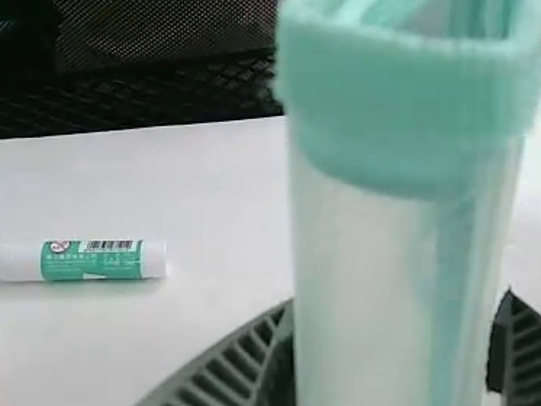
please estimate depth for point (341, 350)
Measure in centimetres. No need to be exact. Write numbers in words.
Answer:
Eleven centimetres
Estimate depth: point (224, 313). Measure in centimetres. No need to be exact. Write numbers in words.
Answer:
Thirty-three centimetres
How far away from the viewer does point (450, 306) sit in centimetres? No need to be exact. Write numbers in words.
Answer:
Ten centimetres
